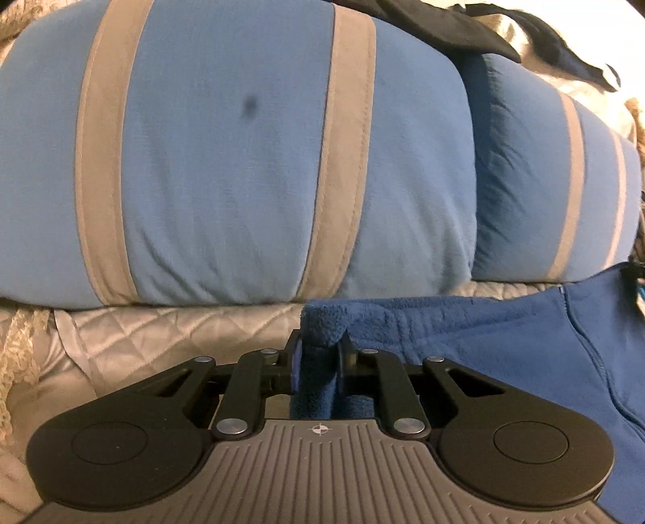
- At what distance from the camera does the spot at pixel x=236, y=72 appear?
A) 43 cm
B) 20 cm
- B) 20 cm
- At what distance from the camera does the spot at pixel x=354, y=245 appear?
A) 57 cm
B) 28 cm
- B) 28 cm
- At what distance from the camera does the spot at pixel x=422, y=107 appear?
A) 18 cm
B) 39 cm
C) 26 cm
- C) 26 cm
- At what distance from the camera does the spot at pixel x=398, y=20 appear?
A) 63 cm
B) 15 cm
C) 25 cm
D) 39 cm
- C) 25 cm
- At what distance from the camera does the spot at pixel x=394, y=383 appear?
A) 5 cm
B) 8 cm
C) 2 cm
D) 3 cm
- B) 8 cm
